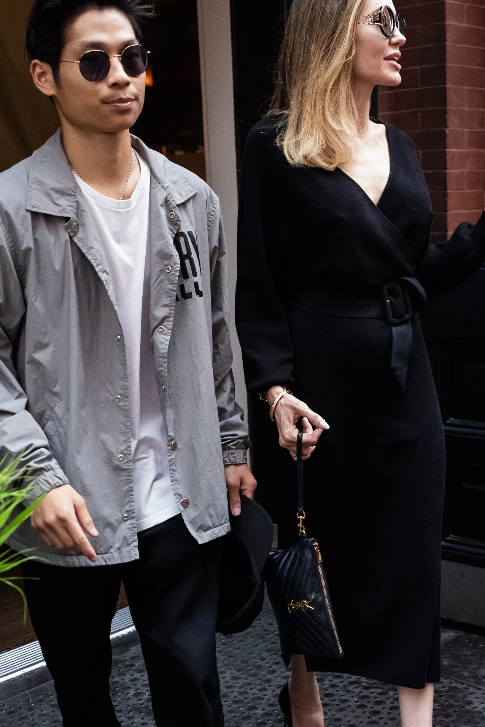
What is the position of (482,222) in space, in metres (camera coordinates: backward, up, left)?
(-2.67, 0.35, -0.60)

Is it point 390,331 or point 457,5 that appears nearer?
point 390,331

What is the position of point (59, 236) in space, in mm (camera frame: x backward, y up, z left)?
(-2008, 240, 348)

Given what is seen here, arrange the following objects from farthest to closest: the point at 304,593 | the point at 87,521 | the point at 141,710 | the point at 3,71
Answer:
the point at 3,71 → the point at 141,710 → the point at 304,593 → the point at 87,521

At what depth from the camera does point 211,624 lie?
214cm

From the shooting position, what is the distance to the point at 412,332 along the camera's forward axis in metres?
2.45

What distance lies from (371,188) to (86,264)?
74 centimetres

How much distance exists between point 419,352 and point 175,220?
702 millimetres

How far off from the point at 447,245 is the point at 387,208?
1.03 feet

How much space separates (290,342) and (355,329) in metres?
0.16

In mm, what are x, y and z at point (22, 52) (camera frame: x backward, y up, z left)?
(-5065, 1467, 1044)

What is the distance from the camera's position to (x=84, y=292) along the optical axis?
2.03 m

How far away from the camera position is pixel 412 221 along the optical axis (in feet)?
8.02

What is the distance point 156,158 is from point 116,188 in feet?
0.47

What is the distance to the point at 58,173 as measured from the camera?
2046 millimetres

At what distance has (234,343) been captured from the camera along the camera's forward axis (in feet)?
13.8

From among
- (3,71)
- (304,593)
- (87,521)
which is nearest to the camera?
(87,521)

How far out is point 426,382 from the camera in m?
2.49

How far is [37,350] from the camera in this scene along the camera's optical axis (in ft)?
6.64

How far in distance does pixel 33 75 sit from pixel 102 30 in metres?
0.21

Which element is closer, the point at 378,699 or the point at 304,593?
the point at 304,593

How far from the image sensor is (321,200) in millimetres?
2370

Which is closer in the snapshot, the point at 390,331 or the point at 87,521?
the point at 87,521
